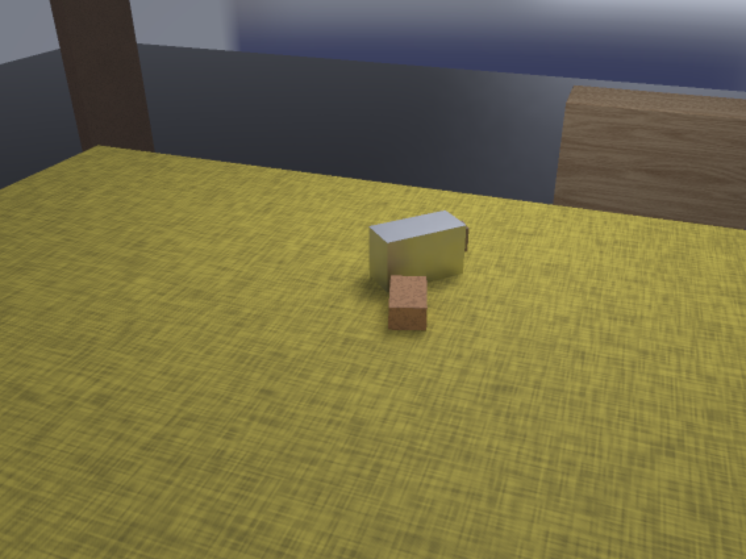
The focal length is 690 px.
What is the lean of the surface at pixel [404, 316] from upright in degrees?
0
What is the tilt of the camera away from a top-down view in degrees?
60
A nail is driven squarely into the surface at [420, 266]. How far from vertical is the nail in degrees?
90
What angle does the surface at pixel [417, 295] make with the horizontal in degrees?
0
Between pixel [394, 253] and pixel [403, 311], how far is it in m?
0.11
